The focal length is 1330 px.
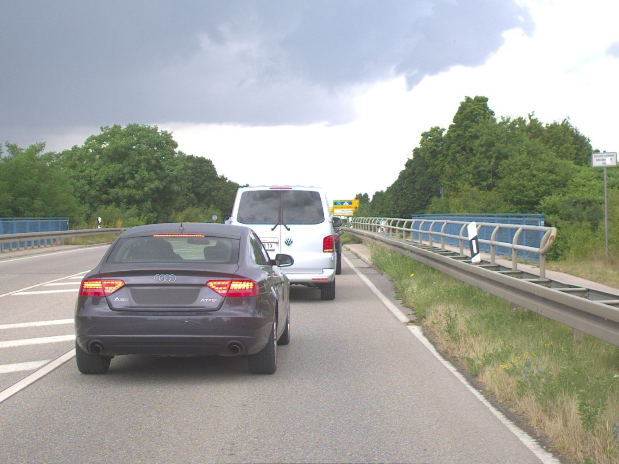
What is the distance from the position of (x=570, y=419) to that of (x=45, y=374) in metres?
5.47

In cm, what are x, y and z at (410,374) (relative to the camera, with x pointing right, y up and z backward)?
(94, -131, -1229)

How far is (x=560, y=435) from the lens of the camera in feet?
27.9

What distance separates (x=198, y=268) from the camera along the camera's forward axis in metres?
11.4

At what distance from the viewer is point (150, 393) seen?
435 inches

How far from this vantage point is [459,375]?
12235 millimetres

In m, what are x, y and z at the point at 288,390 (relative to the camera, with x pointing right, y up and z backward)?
(-0.18, -1.33, -11.16)

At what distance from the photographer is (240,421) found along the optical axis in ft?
31.2

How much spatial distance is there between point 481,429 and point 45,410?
10.9 feet

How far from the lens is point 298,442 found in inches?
343

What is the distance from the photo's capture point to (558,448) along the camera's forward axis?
27.1 ft

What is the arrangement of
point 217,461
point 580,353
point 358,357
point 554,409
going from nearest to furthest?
point 217,461, point 554,409, point 580,353, point 358,357

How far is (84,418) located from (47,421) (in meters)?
0.26

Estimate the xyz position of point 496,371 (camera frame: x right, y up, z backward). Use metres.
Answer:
(1.65, -1.22, -11.69)

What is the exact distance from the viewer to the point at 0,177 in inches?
2409

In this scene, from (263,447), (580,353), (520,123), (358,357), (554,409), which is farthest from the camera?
(520,123)

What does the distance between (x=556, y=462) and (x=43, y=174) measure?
56737 mm

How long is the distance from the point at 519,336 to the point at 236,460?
18.4 feet

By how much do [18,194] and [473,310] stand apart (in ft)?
153

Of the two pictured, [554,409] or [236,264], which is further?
[236,264]

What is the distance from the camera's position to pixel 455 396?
35.3 ft

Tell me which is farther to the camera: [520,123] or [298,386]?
[520,123]

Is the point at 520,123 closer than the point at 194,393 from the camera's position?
No
